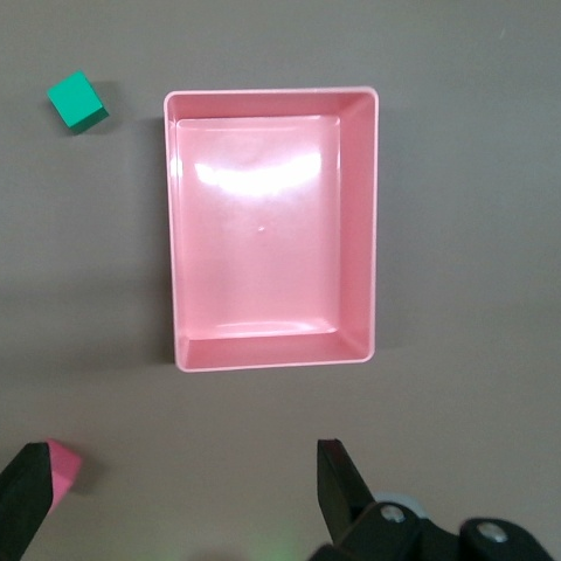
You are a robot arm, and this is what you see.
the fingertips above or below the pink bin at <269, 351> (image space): below
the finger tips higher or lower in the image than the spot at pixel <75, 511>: higher
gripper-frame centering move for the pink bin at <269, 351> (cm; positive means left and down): -8.7, 8.0
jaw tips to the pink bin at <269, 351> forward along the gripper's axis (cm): 42.1
